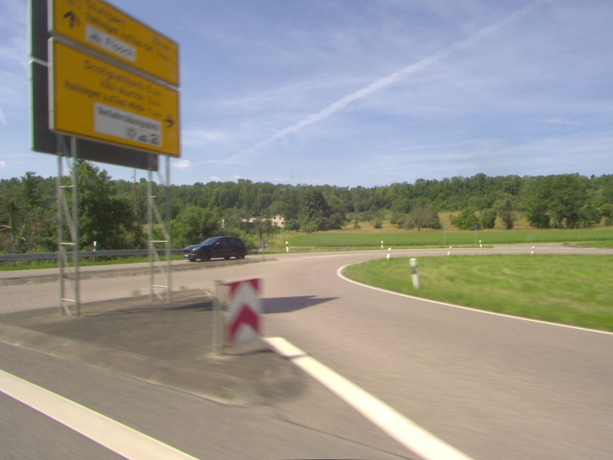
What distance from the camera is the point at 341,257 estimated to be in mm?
31730

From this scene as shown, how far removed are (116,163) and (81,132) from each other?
51.3 inches

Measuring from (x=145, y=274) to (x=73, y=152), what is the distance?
10335 mm

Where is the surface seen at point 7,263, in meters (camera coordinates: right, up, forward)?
(-16.22, -1.80, 21.24)

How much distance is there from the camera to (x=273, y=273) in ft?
58.1

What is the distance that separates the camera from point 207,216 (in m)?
47.9

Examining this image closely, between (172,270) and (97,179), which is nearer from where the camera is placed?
(172,270)

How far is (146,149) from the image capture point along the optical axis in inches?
318

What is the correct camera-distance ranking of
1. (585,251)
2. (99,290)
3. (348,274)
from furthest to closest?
(585,251) > (348,274) > (99,290)

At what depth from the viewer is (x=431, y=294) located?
10.4m

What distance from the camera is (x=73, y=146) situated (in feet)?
23.4

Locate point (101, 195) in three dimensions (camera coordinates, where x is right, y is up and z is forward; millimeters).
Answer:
(-15283, 2481, 28956)

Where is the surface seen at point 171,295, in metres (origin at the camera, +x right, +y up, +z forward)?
(-3.41, -1.60, 9.71)

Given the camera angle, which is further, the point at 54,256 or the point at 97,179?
the point at 97,179

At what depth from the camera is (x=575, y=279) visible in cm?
1690

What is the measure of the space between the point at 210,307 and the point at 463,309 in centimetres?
576

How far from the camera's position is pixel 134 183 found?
123 ft

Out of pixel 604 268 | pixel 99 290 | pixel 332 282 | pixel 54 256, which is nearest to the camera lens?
pixel 99 290

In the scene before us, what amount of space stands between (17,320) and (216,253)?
19.3m

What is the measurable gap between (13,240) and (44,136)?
25.3m

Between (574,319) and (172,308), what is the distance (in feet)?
26.2

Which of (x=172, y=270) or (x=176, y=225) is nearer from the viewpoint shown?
(x=172, y=270)

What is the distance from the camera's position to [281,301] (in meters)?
9.63
